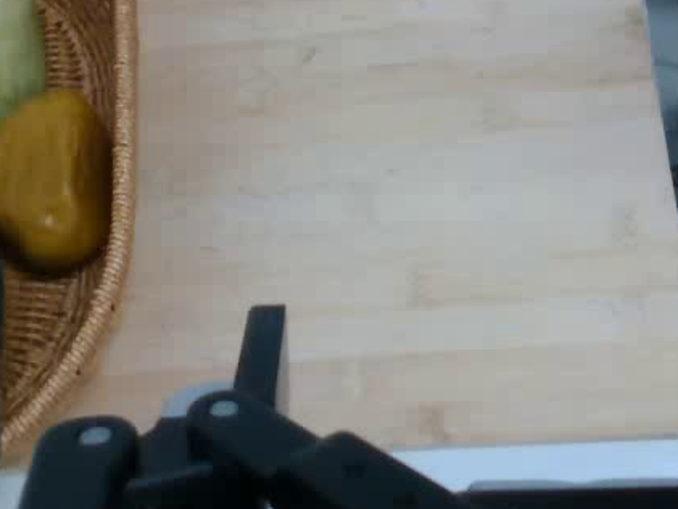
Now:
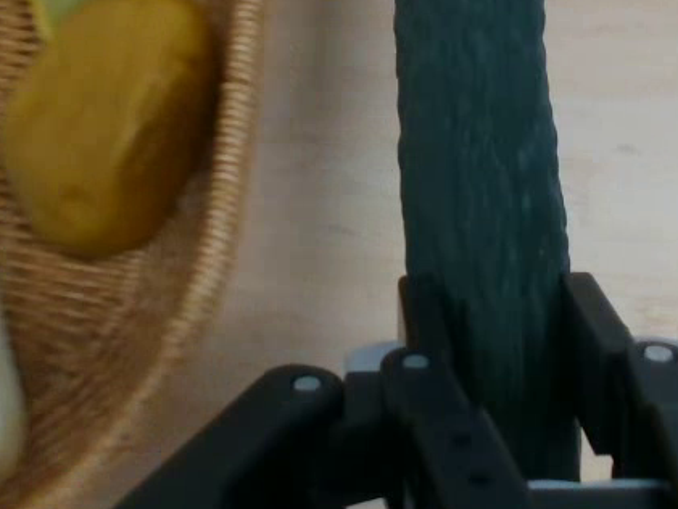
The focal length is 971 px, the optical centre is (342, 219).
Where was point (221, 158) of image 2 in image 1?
[116, 191]
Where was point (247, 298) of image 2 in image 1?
[150, 299]
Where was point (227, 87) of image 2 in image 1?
[115, 149]
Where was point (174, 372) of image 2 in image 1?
[99, 328]
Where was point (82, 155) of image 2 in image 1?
[27, 209]
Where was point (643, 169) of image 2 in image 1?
[401, 177]
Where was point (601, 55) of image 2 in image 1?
[367, 111]
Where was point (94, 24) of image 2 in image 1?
[26, 128]
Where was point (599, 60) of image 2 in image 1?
[366, 114]
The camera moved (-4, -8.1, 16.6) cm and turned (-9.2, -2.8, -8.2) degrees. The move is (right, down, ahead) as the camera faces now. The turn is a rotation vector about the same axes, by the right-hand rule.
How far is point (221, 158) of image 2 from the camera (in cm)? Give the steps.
In image 1: (116, 191)
Lens distortion: small
Corrected for the turn = (116, 191) rotated by (9.2, 2.8, 8.2) degrees = (179, 5)
Shift in y = 5 - 158 = -153 px
Pixels from centre = 5 - 219 = -214 px
Depth = (focal length · move down - pixels from centre · move ahead) / shift = (971 · (-8.1) - (-214) · 16.6) / (-153) = (-7865.1 - (-3552.4)) / (-153) = -4312.7 / (-153) = 28.2 cm
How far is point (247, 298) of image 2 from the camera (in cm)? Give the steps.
In image 1: (150, 299)
Lens distortion: small
Corrected for the turn = (150, 299) rotated by (9.2, 2.8, 8.2) degrees = (200, 119)
Shift in y = 119 - 298 = -179 px
Pixels from centre = 119 - 219 = -100 px
Depth = (focal length · move down - pixels from centre · move ahead) / shift = (971 · (-8.1) - (-100) · 16.6) / (-179) = (-7865.1 - (-1660)) / (-179) = -6205.1 / (-179) = 34.7 cm
